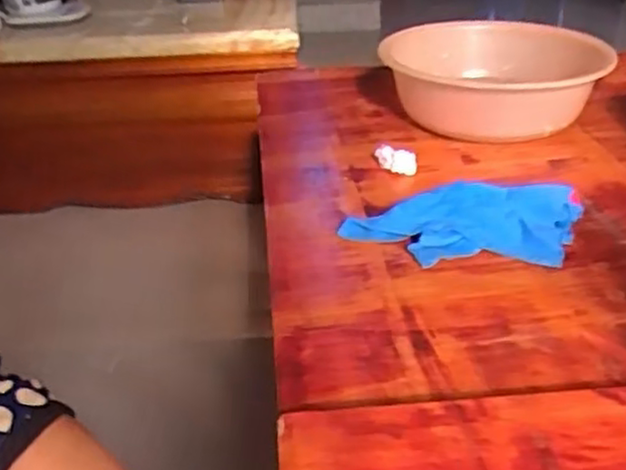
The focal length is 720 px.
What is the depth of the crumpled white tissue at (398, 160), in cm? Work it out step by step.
Opposite edges: (373, 155), (417, 165)
Physical size ≈ 5.9 cm
Size in the image = sqrt((417 - 373)^2 + (165 - 155)^2) = 45 px
Depth = focal length * physical size / size in the image = 720 * 5.9 / 45 = 94.4 cm
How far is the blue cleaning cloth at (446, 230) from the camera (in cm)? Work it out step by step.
Opposite edges: (339, 225), (575, 224)
Physical size ≈ 25.3 cm
Size in the image = sqrt((575 - 339)^2 + (225 - 224)^2) = 236 px
Depth = focal length * physical size / size in the image = 720 * 25.3 / 236 = 77.2 cm
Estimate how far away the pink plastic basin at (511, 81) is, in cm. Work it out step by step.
Opposite edges: (378, 56), (617, 56)
Physical size ≈ 35.7 cm
Size in the image = 617 - 378 = 239 px
Depth = focal length * physical size / size in the image = 720 * 35.7 / 239 = 107.5 cm
